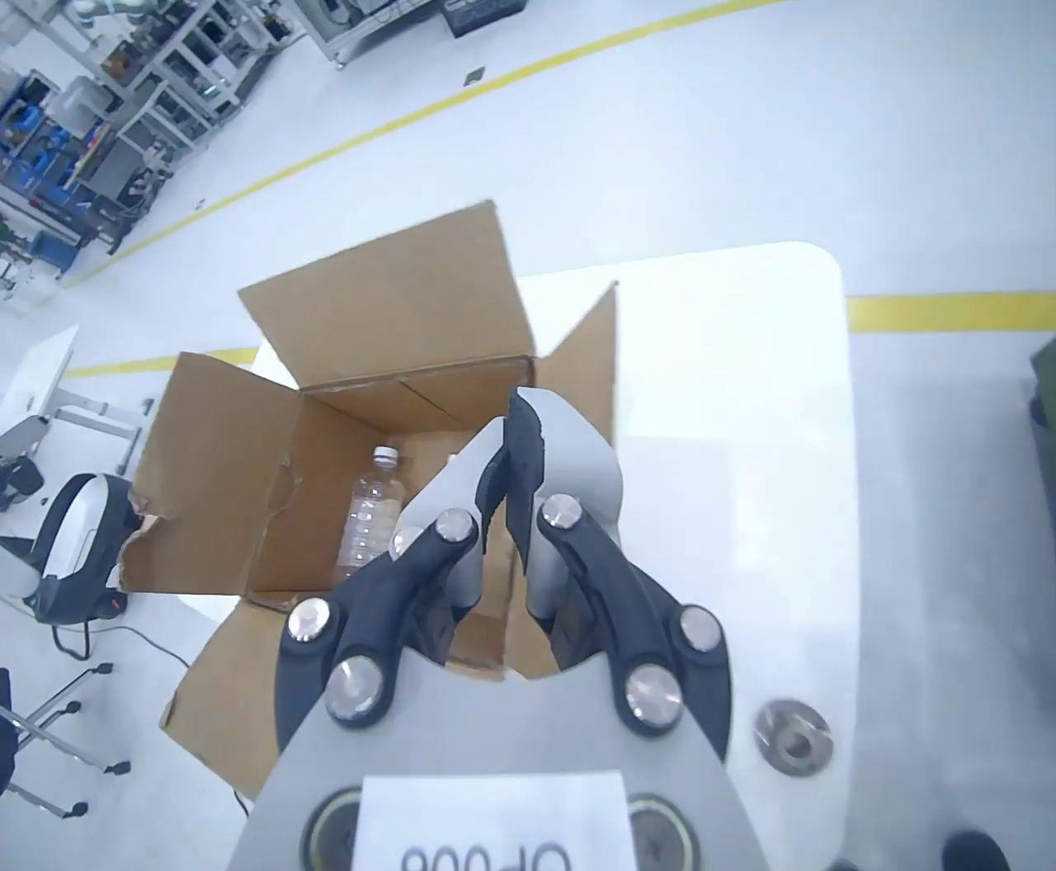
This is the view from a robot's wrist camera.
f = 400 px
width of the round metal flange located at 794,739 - 58 millimetres
